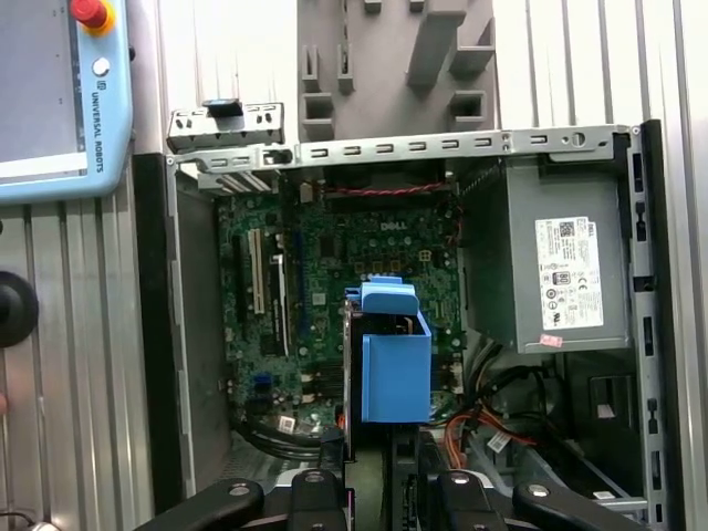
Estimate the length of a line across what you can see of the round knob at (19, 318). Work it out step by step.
Physical span ~ 7.1 cm
Edge pixels: (19, 277), (19, 342)
Apparent span = 342 - 277 = 65 px
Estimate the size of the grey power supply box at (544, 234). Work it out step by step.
Physical span ~ 12.9 cm
Edge pixels: (541, 164), (550, 350)
Apparent span = sqrt((550 - 541)**2 + (350 - 164)**2) = 186 px
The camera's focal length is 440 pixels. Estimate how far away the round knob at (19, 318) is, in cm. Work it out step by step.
Distance from the camera = focal length * physical span / apparent span = 440 * 7.1 / 65 = 48.1 cm
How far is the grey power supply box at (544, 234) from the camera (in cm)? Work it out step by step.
Distance from the camera = focal length * physical span / apparent span = 440 * 12.9 / 186 = 30.5 cm
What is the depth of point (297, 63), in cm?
46.8
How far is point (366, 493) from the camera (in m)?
0.130
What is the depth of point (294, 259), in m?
0.411
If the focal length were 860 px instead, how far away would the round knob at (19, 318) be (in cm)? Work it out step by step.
Distance from the camera = focal length * physical span / apparent span = 860 * 7.1 / 65 = 93.9 cm
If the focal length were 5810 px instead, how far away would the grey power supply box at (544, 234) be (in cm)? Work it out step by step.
Distance from the camera = focal length * physical span / apparent span = 5810 * 12.9 / 186 = 403.0 cm
